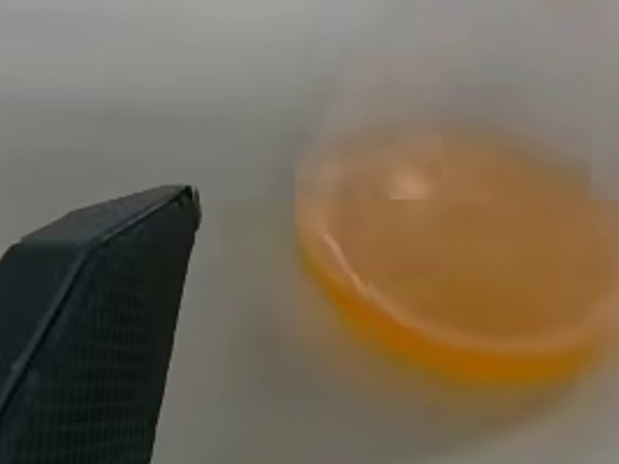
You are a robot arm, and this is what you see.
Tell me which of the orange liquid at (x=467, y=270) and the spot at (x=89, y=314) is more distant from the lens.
the orange liquid at (x=467, y=270)

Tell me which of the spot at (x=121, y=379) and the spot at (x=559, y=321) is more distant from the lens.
the spot at (x=559, y=321)

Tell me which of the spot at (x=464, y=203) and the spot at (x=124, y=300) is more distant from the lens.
the spot at (x=464, y=203)

